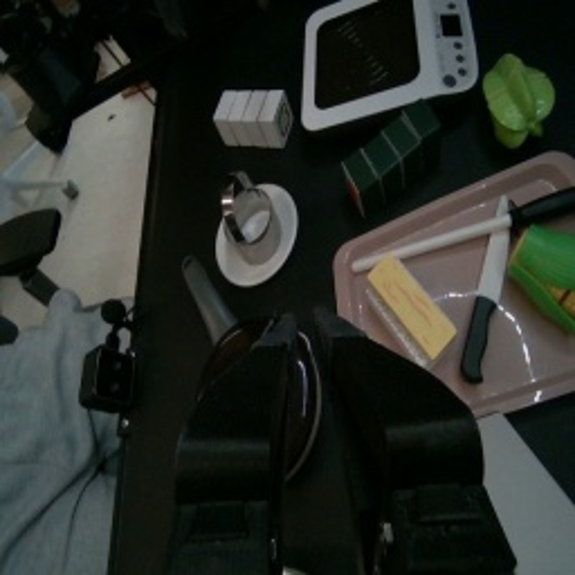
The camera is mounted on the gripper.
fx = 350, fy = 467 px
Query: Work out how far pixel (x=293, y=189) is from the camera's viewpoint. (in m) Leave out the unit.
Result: 0.403
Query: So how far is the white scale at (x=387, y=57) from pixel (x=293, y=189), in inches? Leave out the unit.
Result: 5.8
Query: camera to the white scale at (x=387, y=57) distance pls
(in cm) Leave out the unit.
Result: 38.1
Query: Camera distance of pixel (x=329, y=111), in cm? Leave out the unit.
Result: 38.5
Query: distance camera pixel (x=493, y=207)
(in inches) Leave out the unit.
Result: 12.2
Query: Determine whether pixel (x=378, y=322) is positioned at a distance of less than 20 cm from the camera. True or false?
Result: False.
